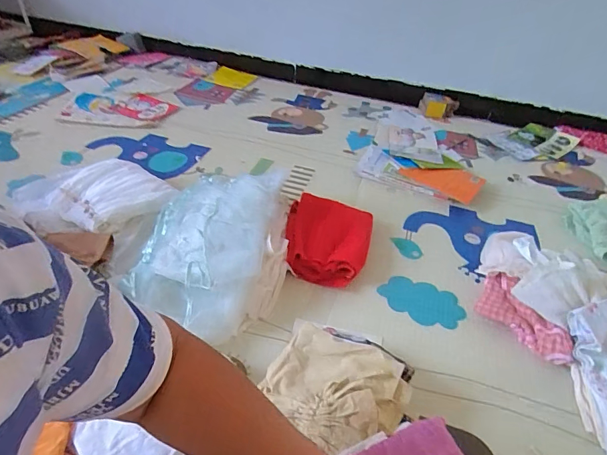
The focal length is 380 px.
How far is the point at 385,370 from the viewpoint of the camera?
0.54 m

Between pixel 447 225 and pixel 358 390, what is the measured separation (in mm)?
545

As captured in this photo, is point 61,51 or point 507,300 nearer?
point 507,300

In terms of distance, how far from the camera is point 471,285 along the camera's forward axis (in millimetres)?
786

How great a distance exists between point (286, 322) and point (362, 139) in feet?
2.40

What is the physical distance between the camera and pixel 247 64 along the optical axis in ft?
5.09

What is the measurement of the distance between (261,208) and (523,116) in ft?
3.66

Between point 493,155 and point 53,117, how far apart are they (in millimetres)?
1320

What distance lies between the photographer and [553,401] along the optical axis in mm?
585

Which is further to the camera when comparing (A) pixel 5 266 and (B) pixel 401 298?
(B) pixel 401 298

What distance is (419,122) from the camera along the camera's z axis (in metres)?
1.32

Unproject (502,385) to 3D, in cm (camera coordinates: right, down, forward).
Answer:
(31.7, 25.1, 60.6)

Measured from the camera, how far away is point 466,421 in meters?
0.57

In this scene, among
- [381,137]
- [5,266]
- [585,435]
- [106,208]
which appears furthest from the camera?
[381,137]

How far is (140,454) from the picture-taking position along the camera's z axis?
0.47m

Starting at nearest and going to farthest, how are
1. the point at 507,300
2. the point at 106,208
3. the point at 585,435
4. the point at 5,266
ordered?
the point at 5,266, the point at 585,435, the point at 507,300, the point at 106,208

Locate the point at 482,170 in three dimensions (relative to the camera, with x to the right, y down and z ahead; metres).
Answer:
(0.531, -0.170, 1.130)

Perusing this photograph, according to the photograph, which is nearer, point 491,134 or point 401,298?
point 401,298

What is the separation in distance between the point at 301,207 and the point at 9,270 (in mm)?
682

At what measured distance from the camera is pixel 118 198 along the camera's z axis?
807 mm

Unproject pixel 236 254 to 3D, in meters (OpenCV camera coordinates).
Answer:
(-0.117, 0.047, 0.669)

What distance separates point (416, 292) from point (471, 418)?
0.24 metres

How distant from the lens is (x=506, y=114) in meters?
1.36
